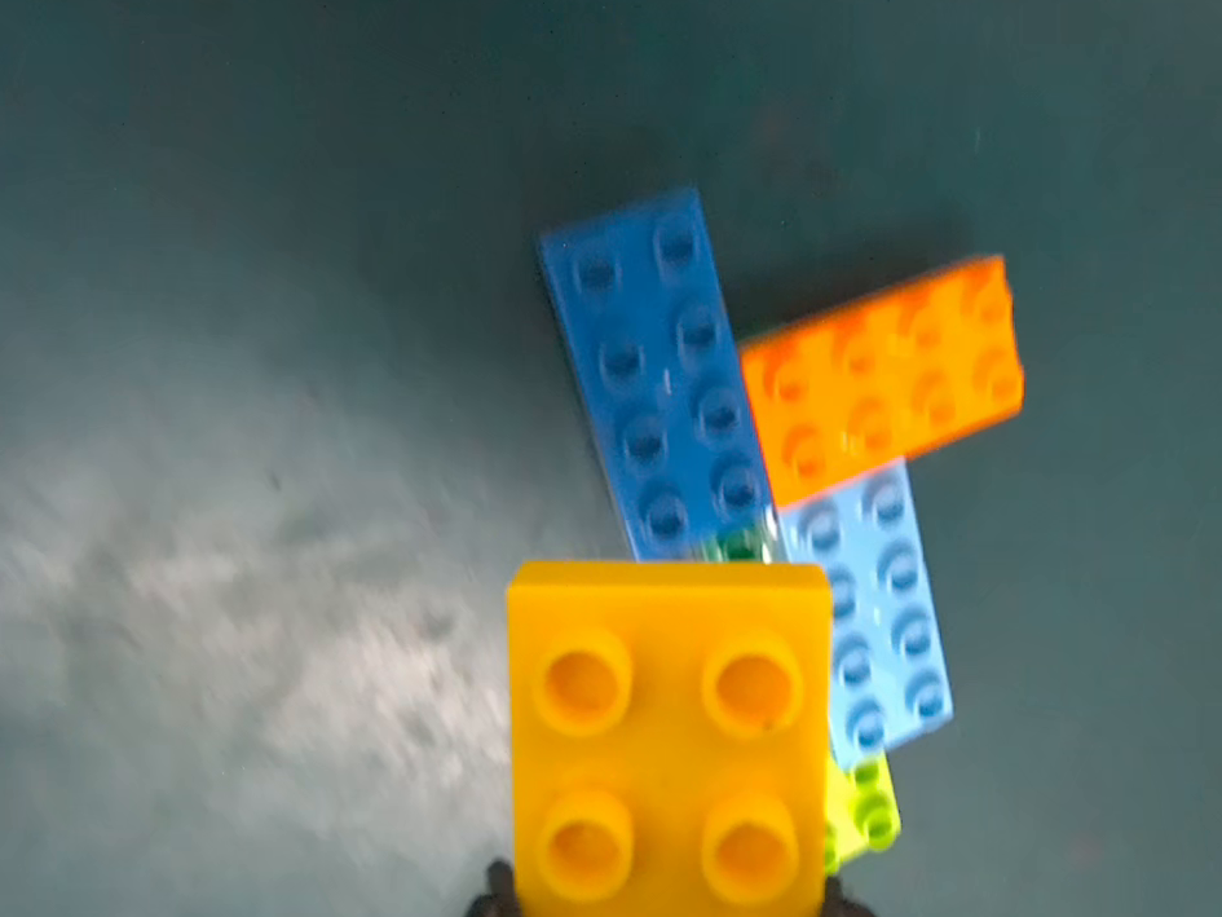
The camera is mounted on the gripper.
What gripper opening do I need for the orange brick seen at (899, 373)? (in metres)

~0.035 m

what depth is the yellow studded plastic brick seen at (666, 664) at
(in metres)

~0.085 m

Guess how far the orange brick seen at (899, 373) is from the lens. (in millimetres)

~185 mm

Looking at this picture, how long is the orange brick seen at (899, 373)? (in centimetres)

~6.1 cm

